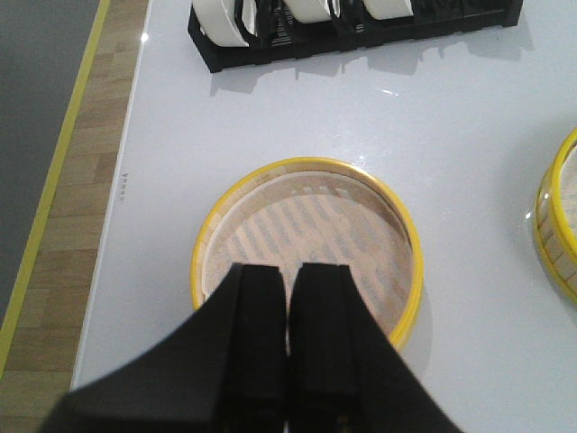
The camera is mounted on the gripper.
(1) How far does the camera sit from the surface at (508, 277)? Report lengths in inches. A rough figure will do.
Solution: 17 inches.
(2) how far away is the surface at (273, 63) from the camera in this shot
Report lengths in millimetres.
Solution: 613 millimetres.
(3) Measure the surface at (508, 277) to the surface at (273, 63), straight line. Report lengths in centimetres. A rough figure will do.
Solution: 40 centimetres.
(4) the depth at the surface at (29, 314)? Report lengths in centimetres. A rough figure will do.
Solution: 162 centimetres.
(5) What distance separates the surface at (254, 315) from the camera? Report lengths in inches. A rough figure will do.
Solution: 4 inches.
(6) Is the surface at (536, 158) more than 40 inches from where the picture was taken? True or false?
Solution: False.
